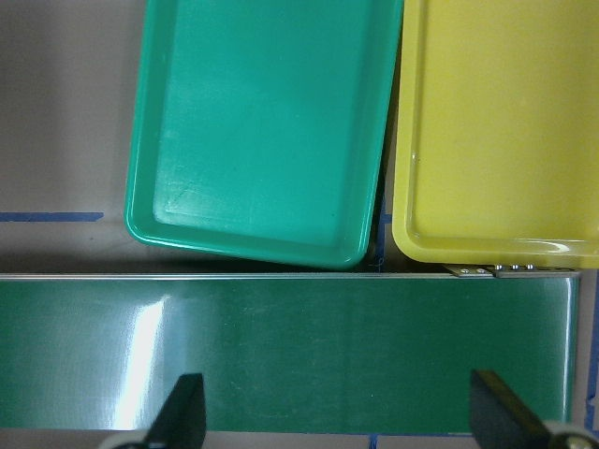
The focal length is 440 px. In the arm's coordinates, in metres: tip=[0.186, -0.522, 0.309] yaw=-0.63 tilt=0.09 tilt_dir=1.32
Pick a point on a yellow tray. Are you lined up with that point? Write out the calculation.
Yellow tray: at (498, 163)
Going straight down, the gripper lands at: (324, 280)
Offset right in the picture ~ 0.184 m
Offset up in the picture ~ 0.109 m
Picture right, in the arm's axes = (cos(yaw), sin(yaw)) = (cos(-0.63), sin(-0.63)) = (0.808, -0.589)
Picture up, in the arm's axes = (-sin(yaw), cos(yaw)) = (0.589, 0.808)
Move = offset right * picture right + offset up * picture up = 0.184 * (0.808, -0.589) + 0.109 * (0.589, 0.808) = (0.213, -0.020) m
Goal = tip + move = (0.186, -0.522) + (0.213, -0.020) = (0.399, -0.542) m
Distance to move = sqrt(0.213**2 + (-0.020)**2) = 0.214 m
Lined up (within 0.02 m)? 0.214 >= 0.02, so no
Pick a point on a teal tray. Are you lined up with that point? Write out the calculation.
Teal tray: at (260, 108)
Going straight down, the gripper lands at: (324, 280)
Offset right in the picture ~ -0.062 m
Offset up in the picture ~ 0.174 m
Picture right, in the arm's axes = (cos(yaw), sin(yaw)) = (cos(-0.63), sin(-0.63)) = (0.808, -0.589)
Picture up, in the arm's axes = (-sin(yaw), cos(yaw)) = (0.589, 0.808)
Move = offset right * picture right + offset up * picture up = -0.062 * (0.808, -0.589) + 0.174 * (0.589, 0.808) = (0.052, 0.177) m
Goal = tip + move = (0.186, -0.522) + (0.052, 0.177) = (0.238, -0.345) m
Distance to move = sqrt(0.052**2 + 0.177**2) = 0.184 m
Lined up (within 0.02 m)? 0.184 >= 0.02, so no
